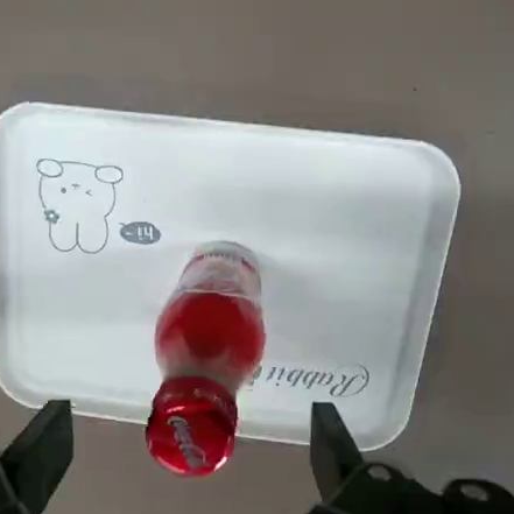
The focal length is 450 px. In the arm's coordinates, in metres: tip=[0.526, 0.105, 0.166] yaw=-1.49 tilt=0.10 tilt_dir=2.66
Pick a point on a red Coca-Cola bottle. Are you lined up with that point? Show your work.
Red Coca-Cola bottle: pixel (198, 352)
Spot straight below the gripper: (193, 411)
Error right in the image ~ 0.000 m
Error up in the image ~ 0.015 m
Image right, in the arm's axes = (cos(yaw), sin(yaw)) = (cos(-1.49), sin(-1.49)) = (0.081, -0.997)
Image up, in the arm's axes = (-sin(yaw), cos(yaw)) = (0.997, 0.081)
Move = error right * image right + error up * image up = 0.000 * (0.081, -0.997) + 0.015 * (0.997, 0.081) = (0.015, 0.001) m
Goal = tip + move = (0.526, 0.105) + (0.015, 0.001) = (0.541, 0.106) m
Distance to move = sqrt(0.015**2 + 0.001**2) = 0.015 m
Lined up (within 0.02 m)? 0.015 < 0.02, so yes
